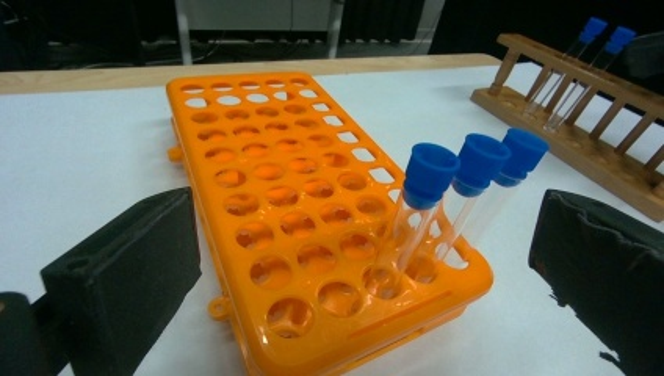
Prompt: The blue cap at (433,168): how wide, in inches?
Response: approximately 0.6 inches

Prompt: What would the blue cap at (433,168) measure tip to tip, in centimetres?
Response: approximately 2.3 centimetres

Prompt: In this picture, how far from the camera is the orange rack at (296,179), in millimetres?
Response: approximately 201 millimetres

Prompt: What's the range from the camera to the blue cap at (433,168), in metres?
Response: approximately 0.108 metres

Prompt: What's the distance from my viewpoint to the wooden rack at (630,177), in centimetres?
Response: approximately 33.5 centimetres

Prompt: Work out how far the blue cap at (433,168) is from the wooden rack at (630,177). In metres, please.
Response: approximately 0.348 metres

